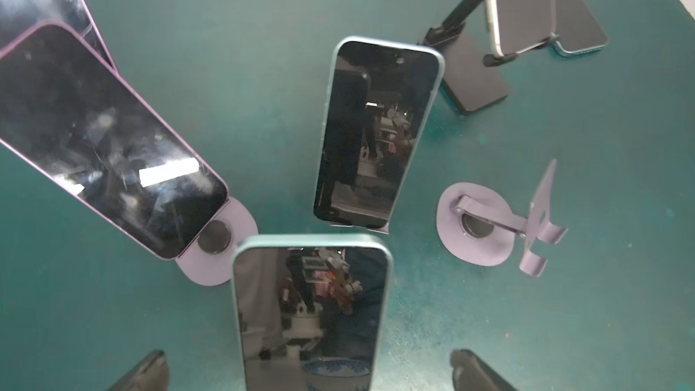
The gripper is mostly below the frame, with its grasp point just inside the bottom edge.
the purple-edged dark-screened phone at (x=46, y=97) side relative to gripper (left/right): left
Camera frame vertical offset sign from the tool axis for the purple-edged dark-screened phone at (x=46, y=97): up
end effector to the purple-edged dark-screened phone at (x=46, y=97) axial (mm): 120
